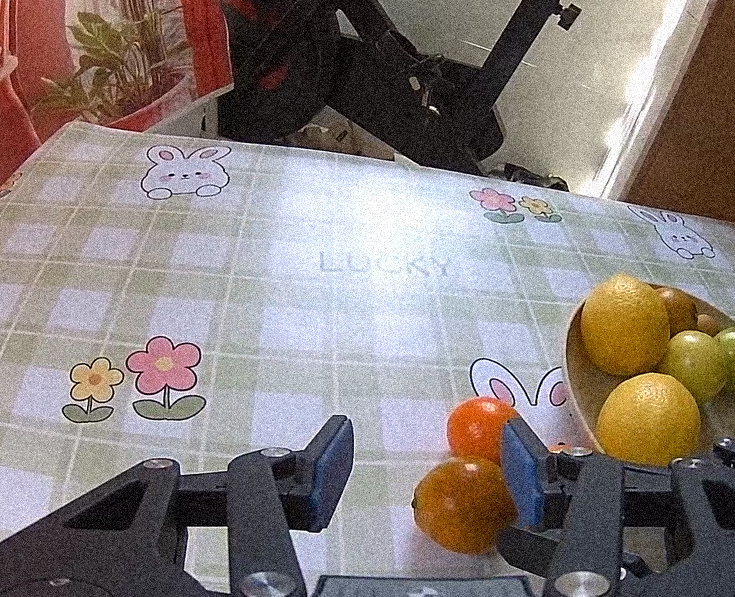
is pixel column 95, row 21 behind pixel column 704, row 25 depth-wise Yes
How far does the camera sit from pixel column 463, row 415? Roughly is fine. About 24 centimetres from the camera.
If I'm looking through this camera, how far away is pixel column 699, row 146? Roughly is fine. I'd say 57 centimetres.
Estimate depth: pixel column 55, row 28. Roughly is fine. Roughly 68 centimetres from the viewpoint.
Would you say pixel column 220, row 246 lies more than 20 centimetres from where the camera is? Yes
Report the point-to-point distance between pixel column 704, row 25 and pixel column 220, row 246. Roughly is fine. Estimated: 60 centimetres.
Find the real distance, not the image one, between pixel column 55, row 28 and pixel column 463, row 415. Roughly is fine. approx 86 centimetres
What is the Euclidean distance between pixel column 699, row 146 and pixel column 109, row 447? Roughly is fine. That's roughly 70 centimetres.
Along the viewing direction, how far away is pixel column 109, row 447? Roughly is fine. Approximately 23 centimetres.
